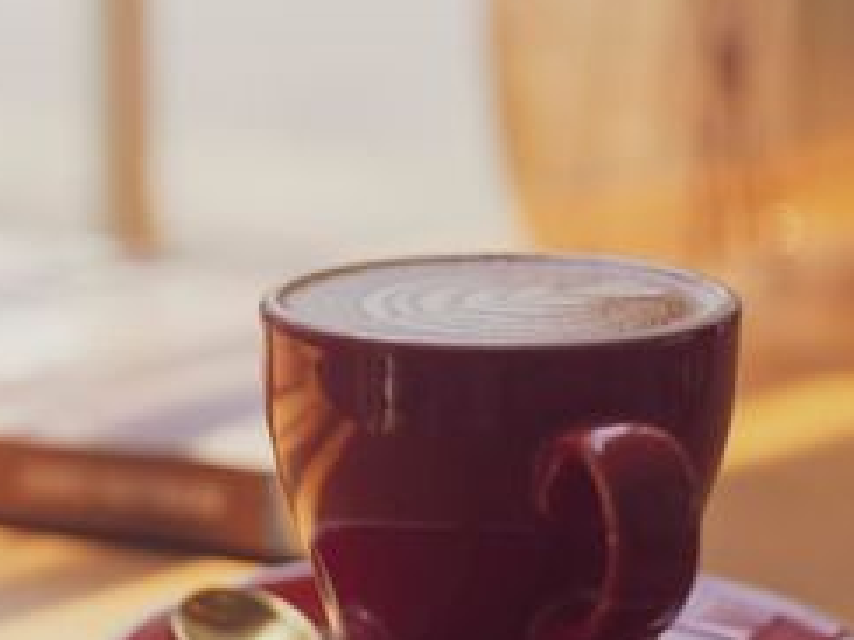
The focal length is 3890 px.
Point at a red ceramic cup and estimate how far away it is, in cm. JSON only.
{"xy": [502, 505], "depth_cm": 66.6}
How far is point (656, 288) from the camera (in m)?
0.708
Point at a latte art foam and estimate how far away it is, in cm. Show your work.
Position in the image: (502, 299)
Endpoints: (281, 299), (729, 299)
Span in pixels = 729 - 281 = 448 px
Actual span ≈ 8.1 cm
Distance = focal length * actual span / span in pixels = 3890 * 8.1 / 448 = 70.3 cm
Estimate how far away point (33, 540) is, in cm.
88.9
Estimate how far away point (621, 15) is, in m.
1.079
